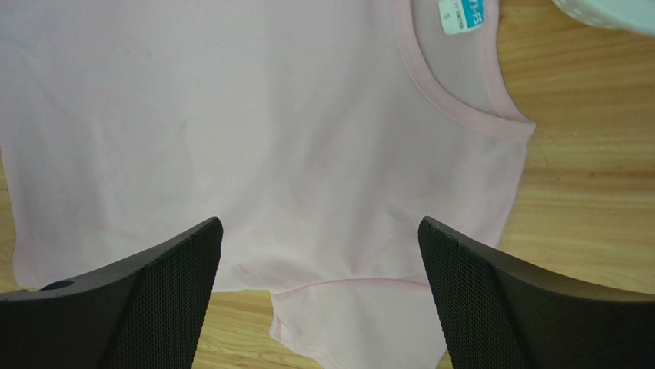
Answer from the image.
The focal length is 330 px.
Q1. After flipping this image so left swaps with right, is the small blue label @ (x=476, y=18) on the left or right?
A1. Left.

Q2. If I poke the small blue label @ (x=476, y=18) on its right side, will it slide toward the centre of the photo?
A2. Yes.

